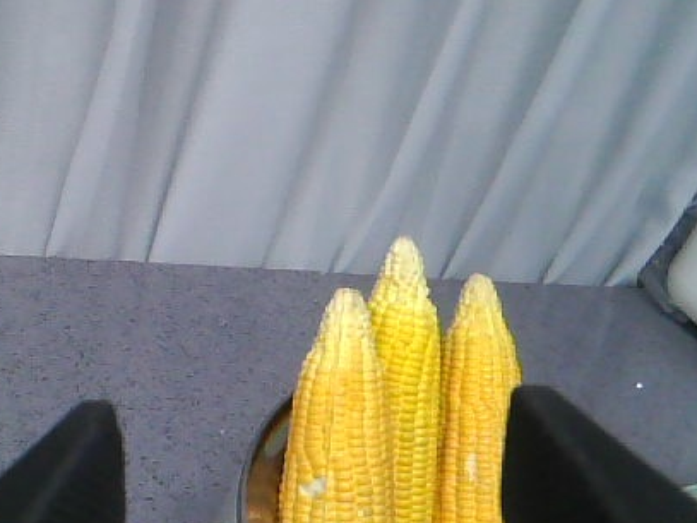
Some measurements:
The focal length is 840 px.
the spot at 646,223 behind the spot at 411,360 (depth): 560 millimetres.
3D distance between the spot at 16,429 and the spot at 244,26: 325 millimetres.
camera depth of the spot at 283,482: 358 millimetres.
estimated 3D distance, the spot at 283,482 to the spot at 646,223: 709 millimetres.
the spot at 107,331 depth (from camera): 621 millimetres.
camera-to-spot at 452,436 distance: 418 millimetres.
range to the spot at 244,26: 630 millimetres.
